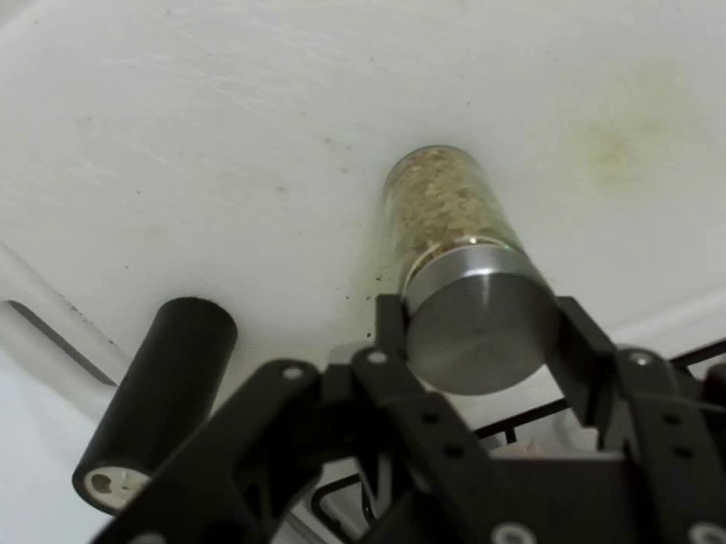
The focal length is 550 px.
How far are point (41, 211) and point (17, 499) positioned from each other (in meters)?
0.159

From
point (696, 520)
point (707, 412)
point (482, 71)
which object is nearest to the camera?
point (696, 520)

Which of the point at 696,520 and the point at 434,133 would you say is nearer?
the point at 696,520

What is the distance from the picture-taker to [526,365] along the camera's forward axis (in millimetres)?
158

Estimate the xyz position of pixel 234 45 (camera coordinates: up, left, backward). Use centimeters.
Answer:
(8.3, 4.7, -20.5)

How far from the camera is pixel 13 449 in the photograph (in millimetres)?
298

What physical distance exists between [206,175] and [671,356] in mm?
291

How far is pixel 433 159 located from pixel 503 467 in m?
0.145

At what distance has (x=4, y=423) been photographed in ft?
0.974

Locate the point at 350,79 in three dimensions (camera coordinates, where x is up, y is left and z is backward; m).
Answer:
(0.072, 0.005, -0.209)

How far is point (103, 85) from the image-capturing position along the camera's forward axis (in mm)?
215

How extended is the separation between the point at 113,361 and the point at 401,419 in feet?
0.804

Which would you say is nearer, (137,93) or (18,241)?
(137,93)

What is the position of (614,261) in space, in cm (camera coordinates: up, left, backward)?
(0.5, -11.5, -25.2)

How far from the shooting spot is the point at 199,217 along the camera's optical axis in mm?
244

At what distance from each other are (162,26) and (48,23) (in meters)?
0.042

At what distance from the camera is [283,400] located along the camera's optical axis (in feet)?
0.352

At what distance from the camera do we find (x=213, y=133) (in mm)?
223

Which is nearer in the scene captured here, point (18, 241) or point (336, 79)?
point (336, 79)

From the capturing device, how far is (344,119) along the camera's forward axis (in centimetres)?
21.8

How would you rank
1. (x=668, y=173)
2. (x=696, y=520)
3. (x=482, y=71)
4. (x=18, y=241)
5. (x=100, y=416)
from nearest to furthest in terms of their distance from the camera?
(x=696, y=520) → (x=482, y=71) → (x=668, y=173) → (x=18, y=241) → (x=100, y=416)

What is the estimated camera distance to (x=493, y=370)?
159 mm

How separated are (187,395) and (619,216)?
0.198 meters
